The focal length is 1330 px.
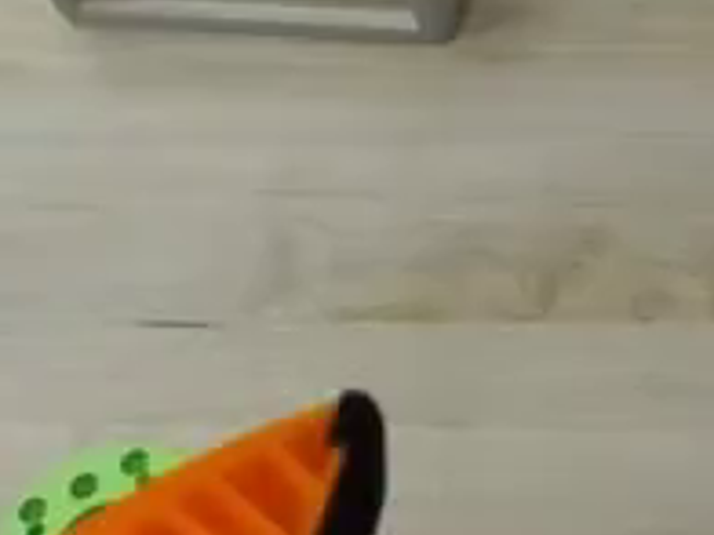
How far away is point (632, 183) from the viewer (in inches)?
21.19

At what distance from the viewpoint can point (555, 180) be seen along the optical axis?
55.0cm

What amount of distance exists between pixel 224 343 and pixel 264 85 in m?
0.135

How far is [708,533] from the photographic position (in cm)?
44.4

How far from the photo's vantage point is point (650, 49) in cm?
57.7

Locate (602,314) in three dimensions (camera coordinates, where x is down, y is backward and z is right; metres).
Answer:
(0.018, -0.506, 0.094)

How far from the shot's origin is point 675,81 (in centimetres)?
56.3

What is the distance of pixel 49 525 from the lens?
19.52 inches

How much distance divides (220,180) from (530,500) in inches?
8.20

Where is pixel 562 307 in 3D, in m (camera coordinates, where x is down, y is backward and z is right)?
(0.015, -0.513, 0.079)

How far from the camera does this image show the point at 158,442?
52.7cm

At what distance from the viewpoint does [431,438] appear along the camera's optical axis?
0.496 meters

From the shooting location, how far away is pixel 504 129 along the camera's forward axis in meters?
0.572

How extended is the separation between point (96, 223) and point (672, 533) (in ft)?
0.930

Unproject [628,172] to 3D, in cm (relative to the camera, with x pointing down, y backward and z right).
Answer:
(-4.0, -54.2, 11.1)
